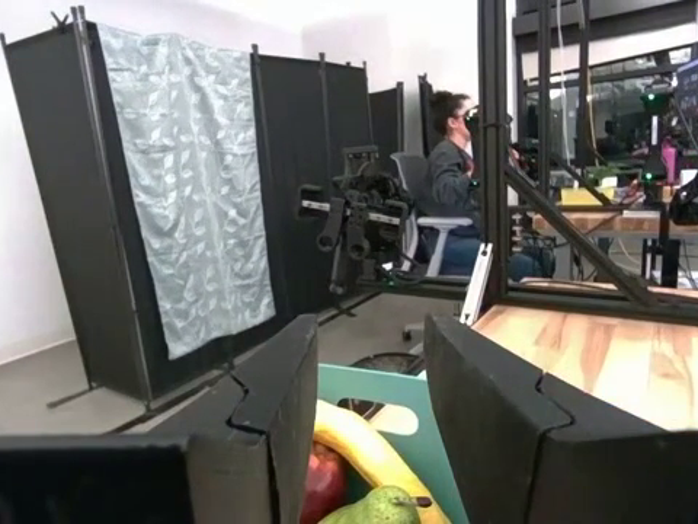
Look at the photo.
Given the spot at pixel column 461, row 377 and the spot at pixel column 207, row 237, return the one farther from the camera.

The spot at pixel column 207, row 237

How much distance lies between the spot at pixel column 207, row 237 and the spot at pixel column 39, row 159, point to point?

2.5 feet

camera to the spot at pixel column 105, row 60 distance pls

5.9 feet

